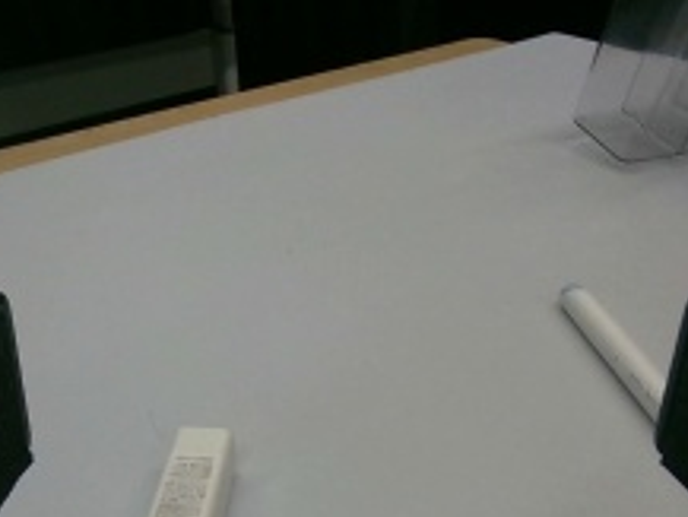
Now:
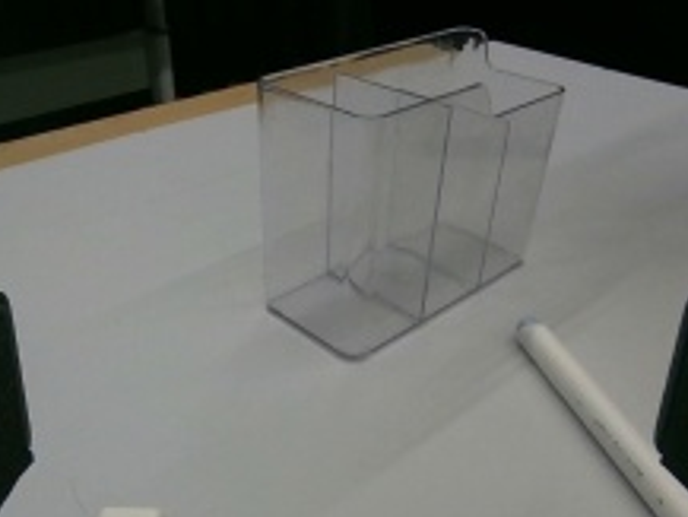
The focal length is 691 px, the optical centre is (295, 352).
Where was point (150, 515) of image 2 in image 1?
[221, 434]
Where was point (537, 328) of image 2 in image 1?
[581, 294]
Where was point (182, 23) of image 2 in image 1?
[247, 22]
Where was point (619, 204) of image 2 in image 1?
[671, 185]
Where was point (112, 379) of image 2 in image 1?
[185, 330]
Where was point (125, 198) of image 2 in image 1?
[196, 176]
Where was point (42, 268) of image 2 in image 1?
[122, 236]
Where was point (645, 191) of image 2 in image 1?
out of view
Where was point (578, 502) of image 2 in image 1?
[610, 445]
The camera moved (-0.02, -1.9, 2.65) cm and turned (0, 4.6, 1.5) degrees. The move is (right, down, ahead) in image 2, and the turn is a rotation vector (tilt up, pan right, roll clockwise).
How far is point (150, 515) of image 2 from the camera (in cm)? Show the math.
Same point in image 1: (221, 434)
Lens distortion: small
Corrected for the turn = (221, 434) rotated by (0, -4.6, -1.5) degrees = (166, 438)
Disparity in y = 438 - 515 = -77 px
Pixels from centre = 438 - 352 = 86 px
Depth = (focal length × move down - pixels from centre × move ahead) / disparity = (691 × (-1.9) - 86 × 2.65) / (-77) = (-1312.9 - 227.9) / (-77) = -1540.8 / (-77) = 20.0 cm
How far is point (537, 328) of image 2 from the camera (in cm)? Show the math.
Same point in image 1: (581, 294)
Lens distortion: small
Corrected for the turn = (581, 294) rotated by (0, -4.6, -1.5) degrees = (516, 289)
Disparity in y = 289 - 328 = -39 px
Pixels from centre = 289 - 352 = -63 px
Depth = (focal length × move down - pixels from centre × move ahead) / disparity = (691 × (-1.9) - (-63) × 2.65) / (-39) = (-1312.9 - (-166.95)) / (-39) = -1145.95 / (-39) = 29.4 cm
